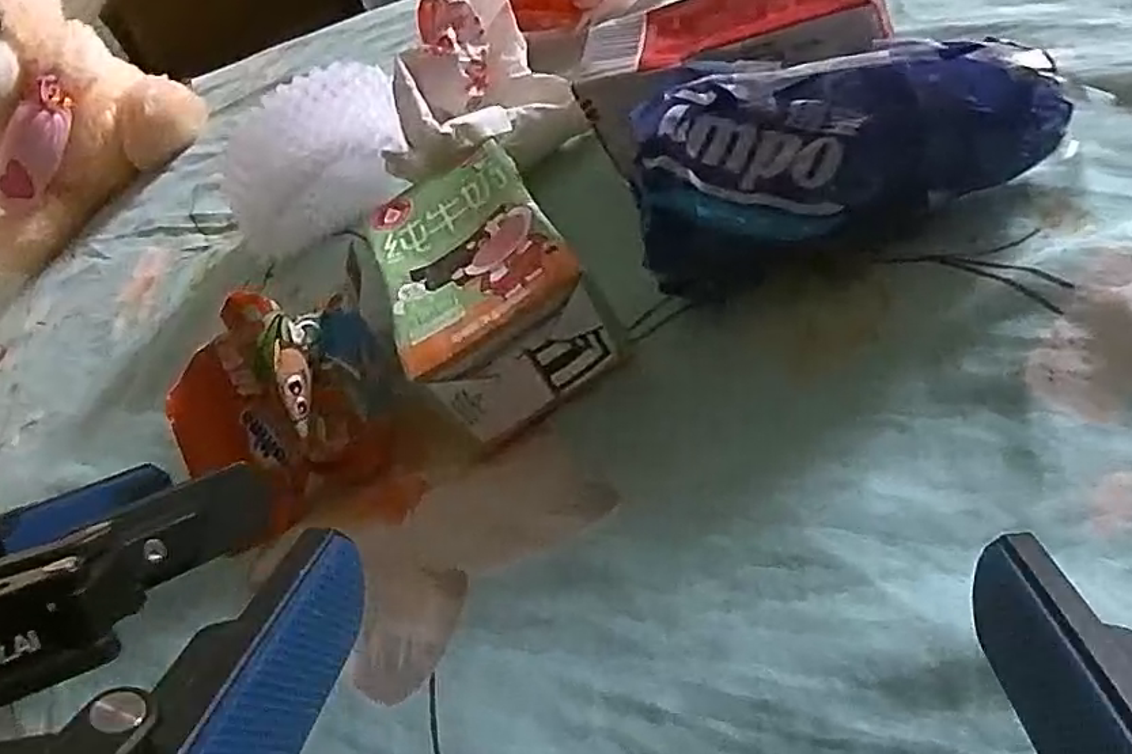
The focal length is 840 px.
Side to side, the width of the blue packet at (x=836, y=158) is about 4.2 centimeters.
